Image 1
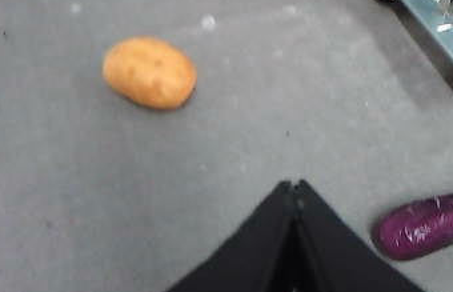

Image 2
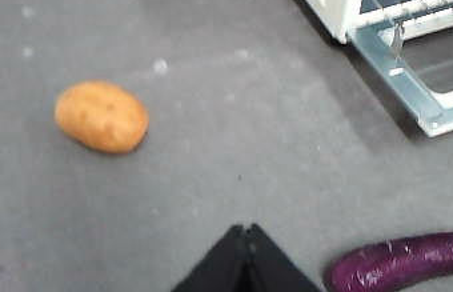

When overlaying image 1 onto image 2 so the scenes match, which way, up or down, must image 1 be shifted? Down
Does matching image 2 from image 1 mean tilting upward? Yes
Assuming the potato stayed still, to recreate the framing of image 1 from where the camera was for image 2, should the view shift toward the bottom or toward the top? Toward the bottom
